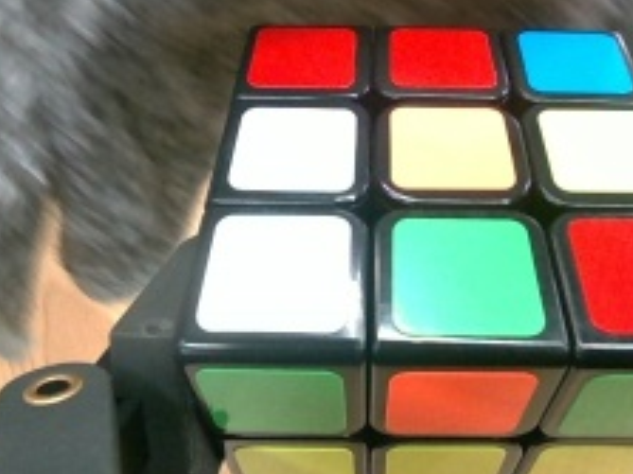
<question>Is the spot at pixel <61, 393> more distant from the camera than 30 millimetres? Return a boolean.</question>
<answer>True</answer>
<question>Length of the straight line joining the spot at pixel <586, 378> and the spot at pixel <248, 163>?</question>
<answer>Around 50 millimetres</answer>
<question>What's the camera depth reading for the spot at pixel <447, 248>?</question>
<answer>Around 74 millimetres</answer>
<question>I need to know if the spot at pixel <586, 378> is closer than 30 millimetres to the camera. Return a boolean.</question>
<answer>False</answer>
